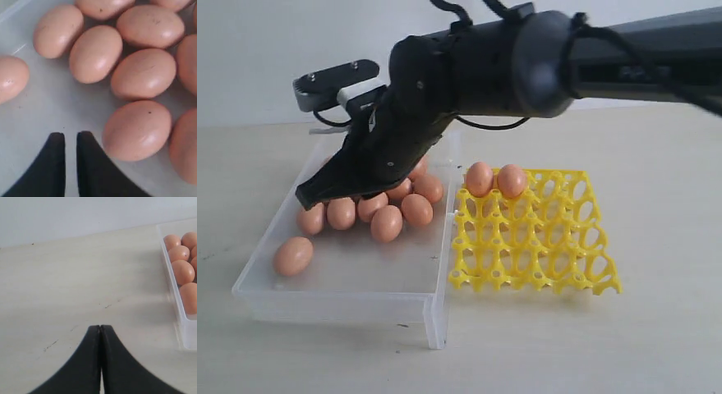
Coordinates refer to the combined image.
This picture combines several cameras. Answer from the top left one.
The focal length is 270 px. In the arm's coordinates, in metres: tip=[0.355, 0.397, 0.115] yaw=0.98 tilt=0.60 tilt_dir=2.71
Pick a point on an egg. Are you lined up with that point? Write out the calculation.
Egg: at (137, 130)
Going straight down, the gripper lands at: (81, 147)
Gap right in the picture ≈ 0.043 m
Gap up in the picture ≈ 0.013 m
Picture right, in the arm's axes = (cos(yaw), sin(yaw)) = (cos(0.98), sin(0.98)) = (0.557, 0.830)
Picture up, in the arm's axes = (-sin(yaw), cos(yaw)) = (-0.830, 0.557)
Move = gap right × picture right + gap up × picture up = 0.043 × (0.557, 0.830) + 0.013 × (-0.830, 0.557) = (0.013, 0.043) m
Goal = tip + move = (0.355, 0.397) + (0.013, 0.043) = (0.368, 0.440) m
Length of the move = √(0.013² + 0.043²) = 0.045 m
Lined up (within 0.02 m)? 0.045 ≥ 0.02, so no
